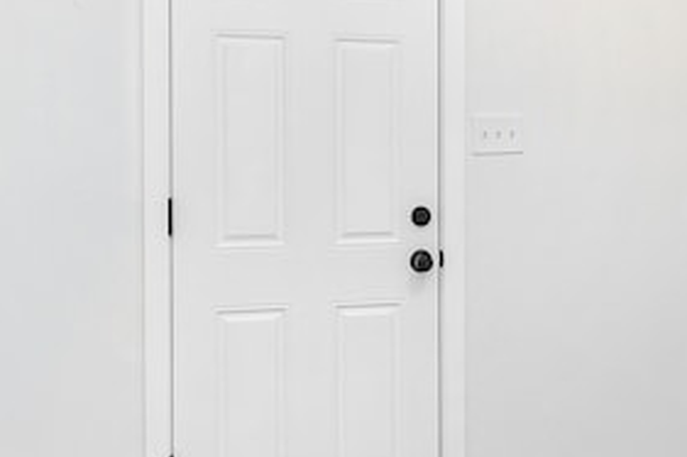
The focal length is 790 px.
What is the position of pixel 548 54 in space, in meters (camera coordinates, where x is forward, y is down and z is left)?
(2.53, -0.57, -0.68)

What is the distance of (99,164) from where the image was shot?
2306 mm

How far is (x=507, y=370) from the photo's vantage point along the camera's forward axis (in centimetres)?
260

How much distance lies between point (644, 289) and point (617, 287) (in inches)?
4.0

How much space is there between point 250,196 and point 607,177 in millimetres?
1185

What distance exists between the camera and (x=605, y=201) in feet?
8.59

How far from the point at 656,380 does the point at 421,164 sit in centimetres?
111

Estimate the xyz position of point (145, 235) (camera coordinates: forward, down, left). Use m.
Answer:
(2.34, 0.01, 0.57)

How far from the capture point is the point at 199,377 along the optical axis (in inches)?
95.3

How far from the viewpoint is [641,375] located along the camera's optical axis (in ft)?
8.82

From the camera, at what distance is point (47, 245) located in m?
2.30

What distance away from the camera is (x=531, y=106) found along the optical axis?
8.33 feet

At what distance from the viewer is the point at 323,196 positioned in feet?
8.00

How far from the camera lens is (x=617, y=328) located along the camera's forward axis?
2.66 metres

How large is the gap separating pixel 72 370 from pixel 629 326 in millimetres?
1768

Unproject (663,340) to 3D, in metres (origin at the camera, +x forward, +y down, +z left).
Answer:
(2.70, 0.38, -1.10)

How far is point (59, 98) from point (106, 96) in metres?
0.13

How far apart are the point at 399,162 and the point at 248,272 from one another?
1.88ft
